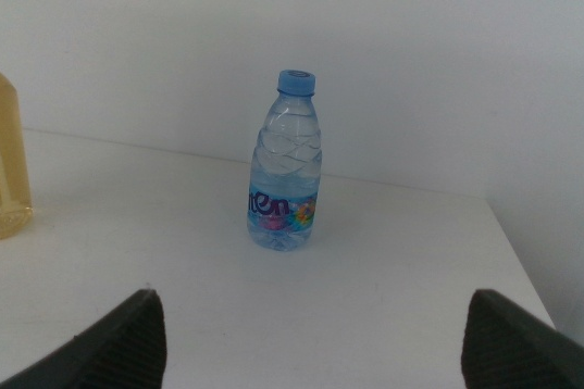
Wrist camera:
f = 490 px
camera to the blue cap at (x=297, y=80) distance pls
(in m) No need to be exact. About 0.40 m.
Set the gripper width for the bottle at (x=287, y=155): how wide is it, in m? No need to be exact. About 0.06 m.
Let me know the length of the bottle at (x=287, y=155). (in m) No need to be exact. About 0.17 m.
